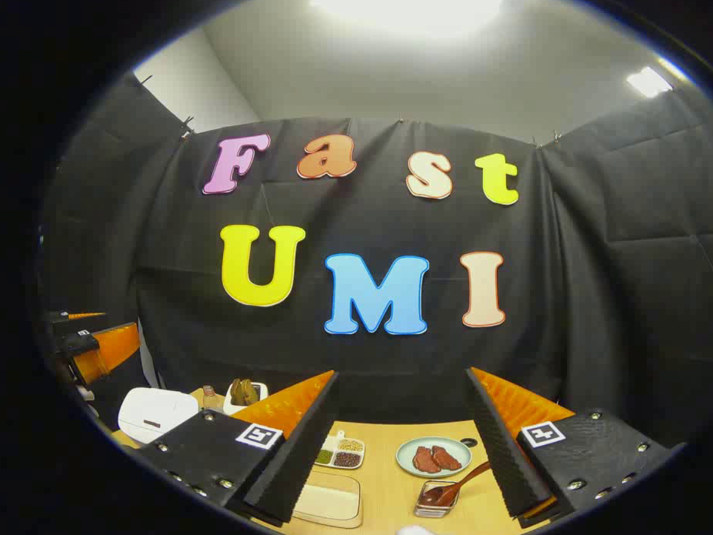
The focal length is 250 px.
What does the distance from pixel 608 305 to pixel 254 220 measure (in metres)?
1.329

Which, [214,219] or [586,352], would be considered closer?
[586,352]

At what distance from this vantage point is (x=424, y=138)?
96.9 cm

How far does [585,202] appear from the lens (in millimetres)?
630

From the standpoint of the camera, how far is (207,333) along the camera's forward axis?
2.684ft

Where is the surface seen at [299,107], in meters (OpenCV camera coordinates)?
(-0.605, -1.624, 1.774)

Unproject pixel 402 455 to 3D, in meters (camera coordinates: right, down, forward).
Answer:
(0.088, 0.561, 0.468)

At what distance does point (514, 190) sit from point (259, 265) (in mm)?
1114

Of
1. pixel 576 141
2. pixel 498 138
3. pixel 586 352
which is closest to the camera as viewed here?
pixel 586 352

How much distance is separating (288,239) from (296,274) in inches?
5.61

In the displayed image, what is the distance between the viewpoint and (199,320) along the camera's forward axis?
81.5 cm

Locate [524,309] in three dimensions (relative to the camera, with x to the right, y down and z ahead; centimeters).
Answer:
(62.0, 18.3, 76.4)

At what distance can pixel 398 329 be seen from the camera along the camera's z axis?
2.643 feet

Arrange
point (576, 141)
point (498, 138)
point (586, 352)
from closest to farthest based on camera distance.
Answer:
point (586, 352)
point (576, 141)
point (498, 138)

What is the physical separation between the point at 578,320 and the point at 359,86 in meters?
2.202

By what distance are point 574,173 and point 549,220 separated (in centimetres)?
28.9

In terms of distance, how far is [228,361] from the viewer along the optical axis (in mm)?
822

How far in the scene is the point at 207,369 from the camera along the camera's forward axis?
79.9cm

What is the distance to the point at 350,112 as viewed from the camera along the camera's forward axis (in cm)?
174.2

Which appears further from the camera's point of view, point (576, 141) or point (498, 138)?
point (498, 138)

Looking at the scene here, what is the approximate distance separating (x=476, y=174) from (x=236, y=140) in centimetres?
110.5

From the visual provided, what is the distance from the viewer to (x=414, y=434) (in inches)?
22.93

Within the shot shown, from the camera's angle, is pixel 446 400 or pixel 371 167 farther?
pixel 371 167
